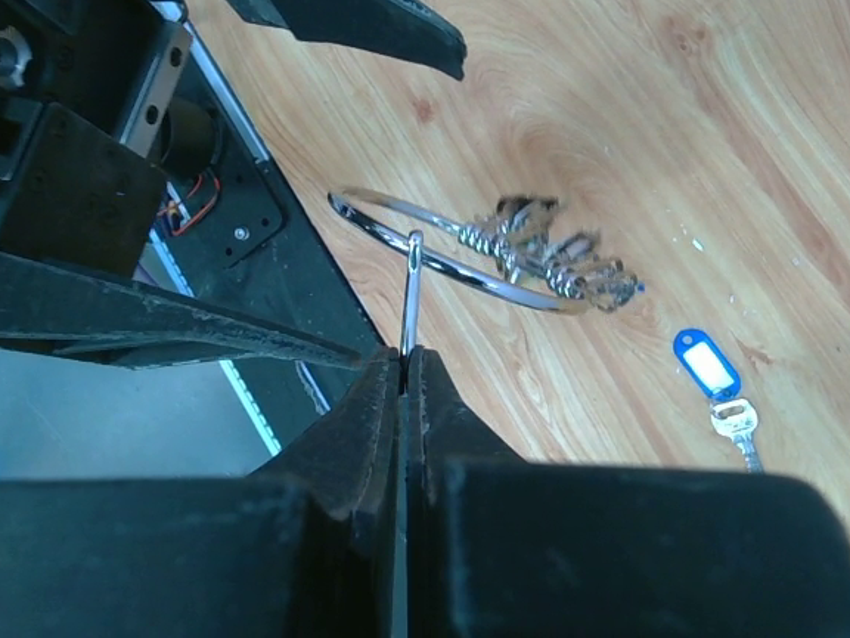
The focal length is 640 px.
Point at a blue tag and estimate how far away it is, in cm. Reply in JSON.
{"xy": [697, 350], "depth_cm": 38.8}
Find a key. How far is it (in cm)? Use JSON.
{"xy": [732, 415], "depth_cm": 38.5}
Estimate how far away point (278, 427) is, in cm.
49.2
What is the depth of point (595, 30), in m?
0.395
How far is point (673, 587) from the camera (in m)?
0.030
